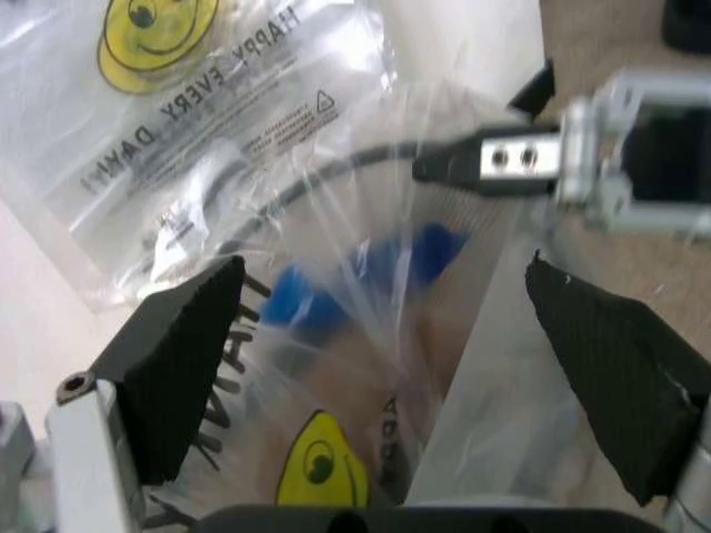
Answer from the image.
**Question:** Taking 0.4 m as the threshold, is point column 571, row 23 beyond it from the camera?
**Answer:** yes

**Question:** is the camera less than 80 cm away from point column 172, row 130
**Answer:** yes

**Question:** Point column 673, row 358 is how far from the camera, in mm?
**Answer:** 78 mm

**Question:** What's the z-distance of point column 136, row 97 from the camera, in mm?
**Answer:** 333 mm

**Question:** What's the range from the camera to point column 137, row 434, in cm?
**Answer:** 7.4 cm

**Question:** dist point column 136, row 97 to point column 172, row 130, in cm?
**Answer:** 3.6 cm

